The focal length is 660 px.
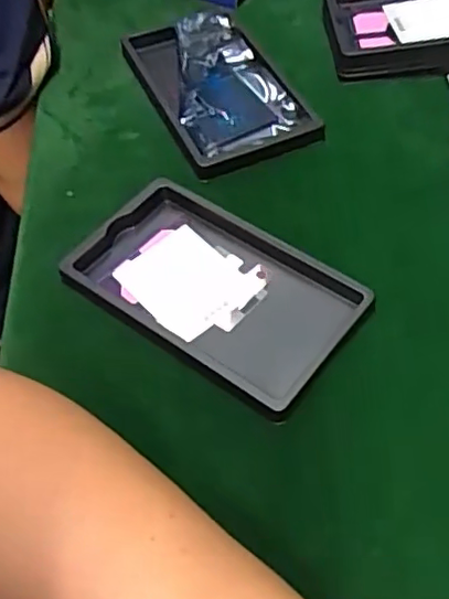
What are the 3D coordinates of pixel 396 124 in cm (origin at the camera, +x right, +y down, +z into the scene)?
(11.8, -11.9, 45.1)

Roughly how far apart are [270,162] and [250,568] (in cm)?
27.5

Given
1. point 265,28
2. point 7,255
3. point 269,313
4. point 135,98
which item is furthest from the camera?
point 7,255

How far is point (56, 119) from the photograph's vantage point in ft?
1.573

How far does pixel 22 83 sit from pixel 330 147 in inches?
8.90

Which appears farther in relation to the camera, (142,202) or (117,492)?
(142,202)

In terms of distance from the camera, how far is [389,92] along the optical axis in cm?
47.4

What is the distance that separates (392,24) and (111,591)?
1.489 ft

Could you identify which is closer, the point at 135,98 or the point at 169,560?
the point at 169,560

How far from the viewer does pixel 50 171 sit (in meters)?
0.448

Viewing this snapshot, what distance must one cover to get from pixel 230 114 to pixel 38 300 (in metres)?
0.187

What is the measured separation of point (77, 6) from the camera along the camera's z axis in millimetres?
569

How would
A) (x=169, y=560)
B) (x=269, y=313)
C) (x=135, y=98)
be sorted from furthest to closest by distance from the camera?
(x=135, y=98), (x=269, y=313), (x=169, y=560)

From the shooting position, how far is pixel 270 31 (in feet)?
1.766

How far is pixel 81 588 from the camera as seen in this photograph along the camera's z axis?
0.227 m

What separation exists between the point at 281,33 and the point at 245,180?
165 millimetres

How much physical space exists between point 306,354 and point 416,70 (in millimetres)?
266

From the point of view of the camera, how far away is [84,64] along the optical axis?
520 millimetres

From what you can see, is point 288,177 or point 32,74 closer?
point 288,177

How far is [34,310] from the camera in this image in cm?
37.4

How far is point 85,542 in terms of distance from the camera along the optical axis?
0.230 meters

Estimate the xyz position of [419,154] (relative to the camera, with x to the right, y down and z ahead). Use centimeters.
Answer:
(12.9, -9.5, 43.2)

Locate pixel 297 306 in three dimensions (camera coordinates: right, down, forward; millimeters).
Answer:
(41, 4, 364)
